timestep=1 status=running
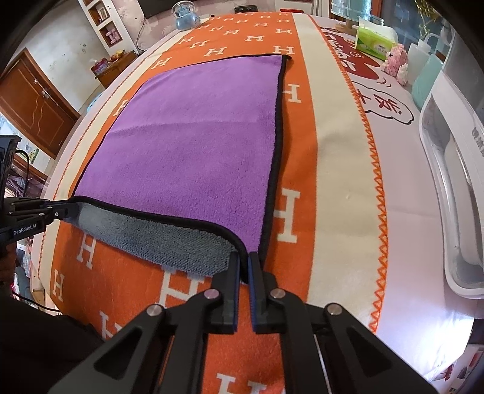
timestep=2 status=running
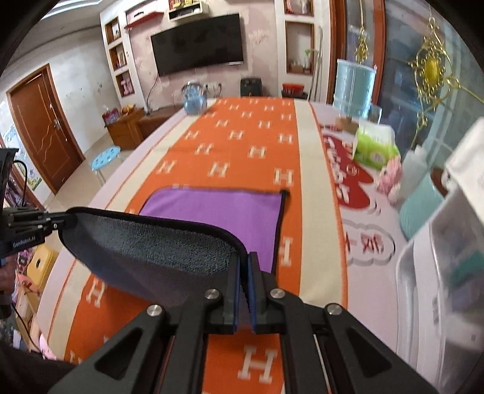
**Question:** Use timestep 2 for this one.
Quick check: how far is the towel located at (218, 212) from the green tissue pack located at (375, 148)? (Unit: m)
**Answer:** Looks like 0.42 m.

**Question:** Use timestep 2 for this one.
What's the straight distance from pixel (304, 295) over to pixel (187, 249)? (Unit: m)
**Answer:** Around 0.18 m.

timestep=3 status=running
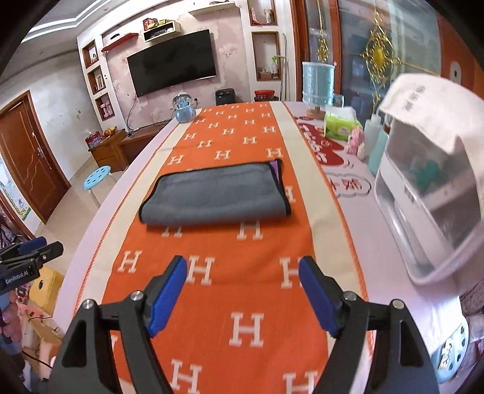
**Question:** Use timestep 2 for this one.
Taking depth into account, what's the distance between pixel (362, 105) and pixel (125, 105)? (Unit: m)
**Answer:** Somewhere around 2.89 m.

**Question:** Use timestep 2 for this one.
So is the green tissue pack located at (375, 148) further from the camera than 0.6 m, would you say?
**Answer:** nope

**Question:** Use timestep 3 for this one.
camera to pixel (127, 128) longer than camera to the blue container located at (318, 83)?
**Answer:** yep

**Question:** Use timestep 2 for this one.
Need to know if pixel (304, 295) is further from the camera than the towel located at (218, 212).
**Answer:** nope

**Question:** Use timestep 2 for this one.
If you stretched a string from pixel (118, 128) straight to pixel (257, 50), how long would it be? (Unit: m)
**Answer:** It's about 1.97 m.

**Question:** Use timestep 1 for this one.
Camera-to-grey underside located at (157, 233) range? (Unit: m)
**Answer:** Its depth is about 0.15 m.

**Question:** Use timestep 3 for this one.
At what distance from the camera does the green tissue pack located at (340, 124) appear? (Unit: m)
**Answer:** Around 0.51 m.

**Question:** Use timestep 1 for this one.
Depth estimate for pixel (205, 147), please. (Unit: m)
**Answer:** Around 0.18 m.

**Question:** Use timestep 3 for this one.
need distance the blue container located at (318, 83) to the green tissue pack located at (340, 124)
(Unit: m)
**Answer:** About 0.22 m.

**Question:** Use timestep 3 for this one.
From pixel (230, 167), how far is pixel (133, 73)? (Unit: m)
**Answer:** I'd say 2.39 m.

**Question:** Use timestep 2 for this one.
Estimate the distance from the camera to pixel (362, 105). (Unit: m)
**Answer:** 0.43 m or so.

